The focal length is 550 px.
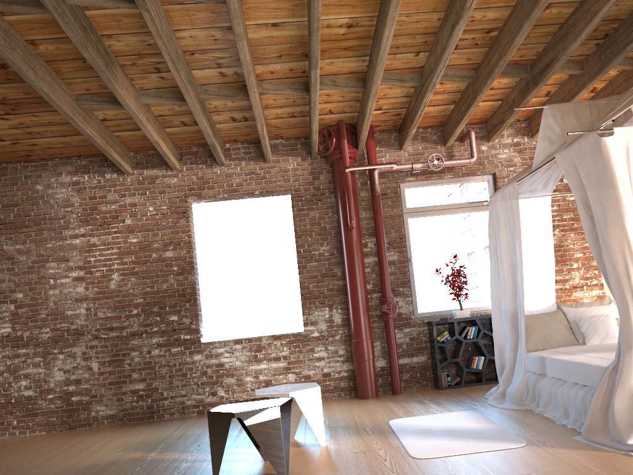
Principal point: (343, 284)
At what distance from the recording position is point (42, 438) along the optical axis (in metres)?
6.26

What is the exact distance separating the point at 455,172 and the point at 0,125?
529 centimetres

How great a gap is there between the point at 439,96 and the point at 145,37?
10.7 feet

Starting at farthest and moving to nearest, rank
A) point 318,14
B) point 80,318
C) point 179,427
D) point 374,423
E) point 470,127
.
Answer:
point 470,127
point 80,318
point 179,427
point 374,423
point 318,14

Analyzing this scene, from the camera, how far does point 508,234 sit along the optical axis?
5.35 m

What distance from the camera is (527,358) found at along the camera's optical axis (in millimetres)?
5305

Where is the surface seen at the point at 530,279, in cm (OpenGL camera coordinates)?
(199, 5, -580)

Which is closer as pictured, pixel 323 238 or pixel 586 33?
pixel 586 33

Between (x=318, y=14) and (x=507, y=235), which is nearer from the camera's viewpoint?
(x=318, y=14)

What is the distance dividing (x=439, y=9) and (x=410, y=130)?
6.42 ft

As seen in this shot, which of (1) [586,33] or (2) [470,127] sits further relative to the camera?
(2) [470,127]

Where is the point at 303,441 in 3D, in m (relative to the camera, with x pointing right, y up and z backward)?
(-0.34, -1.35, -4.70)

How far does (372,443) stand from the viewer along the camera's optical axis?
173 inches

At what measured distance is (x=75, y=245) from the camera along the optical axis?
6782 millimetres

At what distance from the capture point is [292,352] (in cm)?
688

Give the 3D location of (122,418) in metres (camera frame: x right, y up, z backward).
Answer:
(-2.72, -1.64, -6.70)

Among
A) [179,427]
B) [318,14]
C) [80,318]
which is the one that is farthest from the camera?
[80,318]

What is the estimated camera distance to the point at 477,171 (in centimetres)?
716

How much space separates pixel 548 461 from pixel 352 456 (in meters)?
1.39

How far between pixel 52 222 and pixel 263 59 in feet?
11.8

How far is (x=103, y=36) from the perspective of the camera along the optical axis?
4.43 m

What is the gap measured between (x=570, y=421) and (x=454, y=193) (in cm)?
375

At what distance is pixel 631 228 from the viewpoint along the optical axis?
11.6 ft
